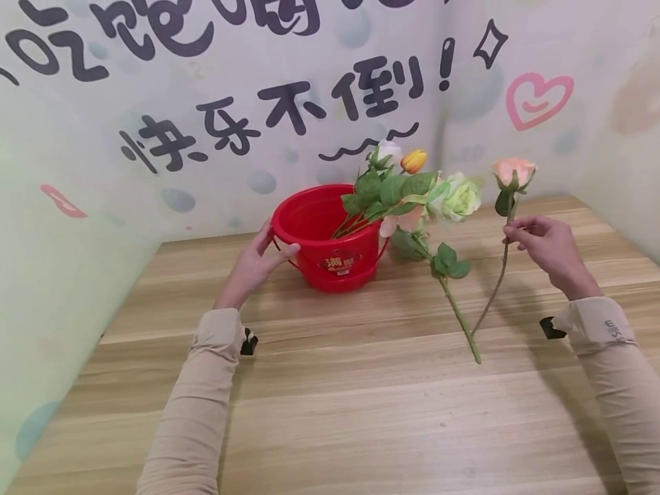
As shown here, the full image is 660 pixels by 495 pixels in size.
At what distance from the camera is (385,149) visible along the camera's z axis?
58.0 centimetres

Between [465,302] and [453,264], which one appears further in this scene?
[453,264]

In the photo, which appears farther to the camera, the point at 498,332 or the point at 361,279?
the point at 361,279

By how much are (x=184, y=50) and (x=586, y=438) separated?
2.621 ft

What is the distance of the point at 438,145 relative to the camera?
65.8 centimetres

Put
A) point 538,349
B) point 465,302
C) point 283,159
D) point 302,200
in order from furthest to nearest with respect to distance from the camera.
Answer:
point 283,159
point 302,200
point 465,302
point 538,349

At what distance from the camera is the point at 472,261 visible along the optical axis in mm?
624

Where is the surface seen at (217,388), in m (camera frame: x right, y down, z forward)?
(-0.130, 0.181, 0.392)

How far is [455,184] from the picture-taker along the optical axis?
40.1 cm

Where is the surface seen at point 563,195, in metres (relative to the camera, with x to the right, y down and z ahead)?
(0.570, -0.141, 0.761)

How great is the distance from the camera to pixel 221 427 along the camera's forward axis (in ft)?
1.255

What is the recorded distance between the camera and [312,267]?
0.562 metres

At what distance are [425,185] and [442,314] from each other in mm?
243

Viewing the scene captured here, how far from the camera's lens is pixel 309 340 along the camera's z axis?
0.540 meters

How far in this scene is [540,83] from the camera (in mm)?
587

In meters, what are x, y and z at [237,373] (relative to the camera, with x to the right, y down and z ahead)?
(-0.140, 0.212, 0.514)

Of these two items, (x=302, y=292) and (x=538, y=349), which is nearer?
(x=538, y=349)

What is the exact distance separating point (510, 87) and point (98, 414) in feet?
2.936

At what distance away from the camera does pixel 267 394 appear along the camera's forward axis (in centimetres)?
47.8

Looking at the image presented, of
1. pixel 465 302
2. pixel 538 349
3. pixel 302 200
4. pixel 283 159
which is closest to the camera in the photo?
pixel 538 349

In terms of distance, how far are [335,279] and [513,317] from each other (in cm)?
30.2

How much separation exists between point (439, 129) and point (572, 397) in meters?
0.533

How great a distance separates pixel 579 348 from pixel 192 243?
800 millimetres
